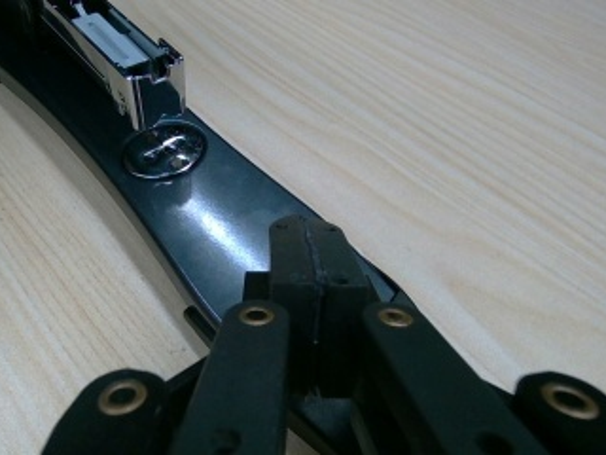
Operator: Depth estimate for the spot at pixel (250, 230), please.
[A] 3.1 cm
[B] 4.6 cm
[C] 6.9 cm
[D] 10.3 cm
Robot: D
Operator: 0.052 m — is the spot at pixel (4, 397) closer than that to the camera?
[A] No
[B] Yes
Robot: A
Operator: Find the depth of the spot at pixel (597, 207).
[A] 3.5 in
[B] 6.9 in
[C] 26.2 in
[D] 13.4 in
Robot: B
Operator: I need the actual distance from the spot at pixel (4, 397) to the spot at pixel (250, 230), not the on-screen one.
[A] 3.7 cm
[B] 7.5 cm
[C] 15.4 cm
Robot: B
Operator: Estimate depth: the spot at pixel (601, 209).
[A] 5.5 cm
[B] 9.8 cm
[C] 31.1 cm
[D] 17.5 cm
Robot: D
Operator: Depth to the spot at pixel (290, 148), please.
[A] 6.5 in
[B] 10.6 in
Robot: A
